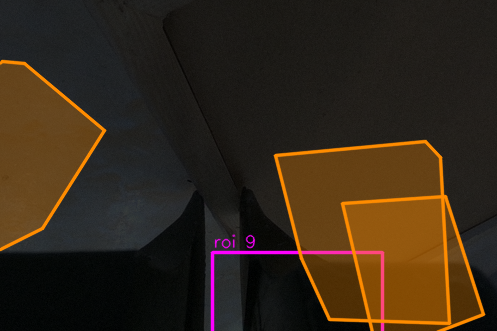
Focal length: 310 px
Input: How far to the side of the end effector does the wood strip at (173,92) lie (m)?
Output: left 0.019 metres
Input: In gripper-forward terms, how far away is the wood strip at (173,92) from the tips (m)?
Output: 0.013 metres
